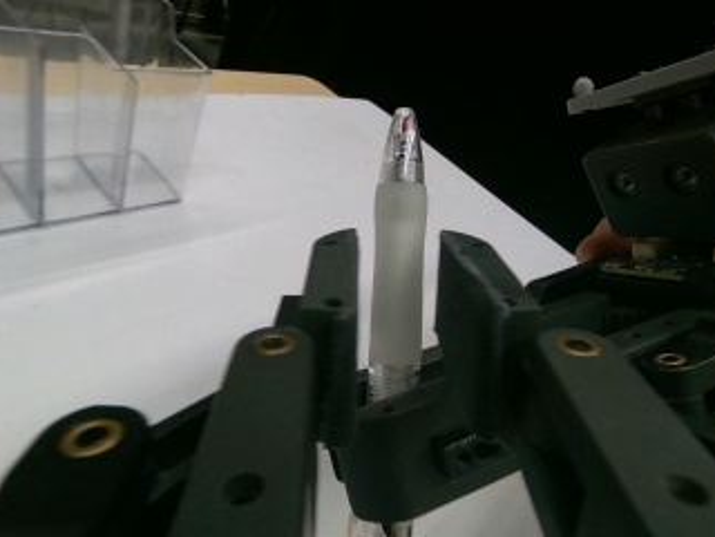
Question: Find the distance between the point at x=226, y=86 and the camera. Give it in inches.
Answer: Roughly 19.9 inches.

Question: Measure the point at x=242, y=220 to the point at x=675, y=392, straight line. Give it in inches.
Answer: It comes to 10.7 inches.

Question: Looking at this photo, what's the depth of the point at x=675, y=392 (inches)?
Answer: Approximately 3.7 inches.

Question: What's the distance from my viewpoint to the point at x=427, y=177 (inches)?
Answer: It's roughly 19.5 inches from the lens.

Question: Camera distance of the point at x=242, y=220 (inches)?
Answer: Its depth is about 12.6 inches.

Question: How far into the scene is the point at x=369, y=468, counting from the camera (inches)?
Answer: Around 3.8 inches.

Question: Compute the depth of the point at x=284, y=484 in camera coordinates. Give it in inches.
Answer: The depth is 1.8 inches.

